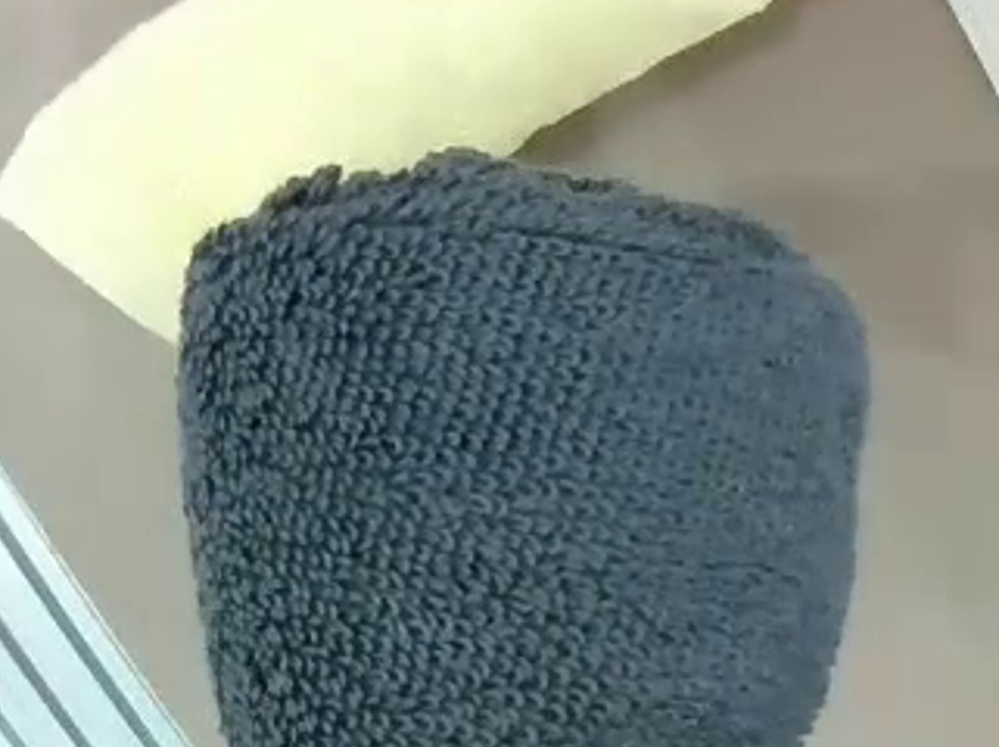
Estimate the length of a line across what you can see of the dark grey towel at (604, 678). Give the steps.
Physical span ≈ 6.1 cm
Endpoints: (209, 658), (822, 690)
Span in the image = sqrt((822 - 209)^2 + (690 - 658)^2) = 614 px
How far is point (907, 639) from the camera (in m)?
0.341
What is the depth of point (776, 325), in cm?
10.5
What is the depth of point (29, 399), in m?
0.316
